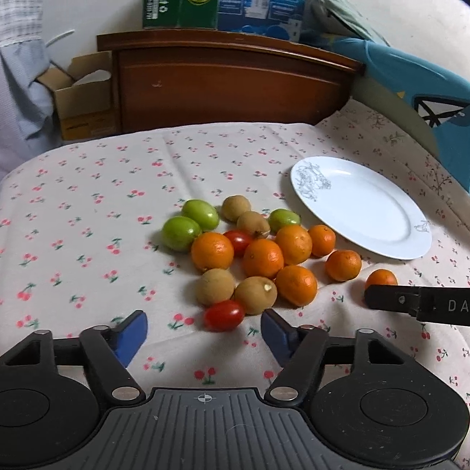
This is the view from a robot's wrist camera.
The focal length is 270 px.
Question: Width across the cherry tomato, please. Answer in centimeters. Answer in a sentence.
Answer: The real width of the cherry tomato is roughly 2.8 cm.

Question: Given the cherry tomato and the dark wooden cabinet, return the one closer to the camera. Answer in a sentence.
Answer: Looking at the cherry tomato and the dark wooden cabinet, the camera sits closer to the cherry tomato.

